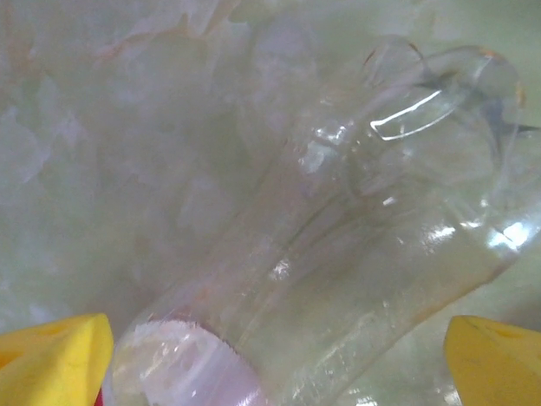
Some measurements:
Prompt: distance camera the spot at <22, 381>
Roughly is fine. Answer in a sentence.
Response: The camera sees the spot at <22, 381> at a depth of 61mm.

Prompt: Tell me whether the spot at <134, 65> is closer to the camera than the spot at <506, 127>.
Response: no

Prompt: Depth reading at the spot at <4, 228>? Roughly is fine. Answer in a sentence.
Response: In this image, the depth of the spot at <4, 228> is roughly 158mm.

Prompt: Out of the spot at <363, 365> and the spot at <59, 266>, which one is the farther away? Answer in a sentence.
Response: Between the spot at <363, 365> and the spot at <59, 266>, the object deeper in the scene is the spot at <59, 266>.

Prompt: The spot at <506, 127> to the spot at <22, 381>, how far? Roughly is fine. Answer in a sentence.
Response: The spot at <22, 381> lies at a distance from the spot at <506, 127> of about 141mm.

Prompt: What's the camera's distance to the spot at <98, 250>? Roughly is fine. Answer in a sentence.
Response: The depth at the spot at <98, 250> is 148mm.

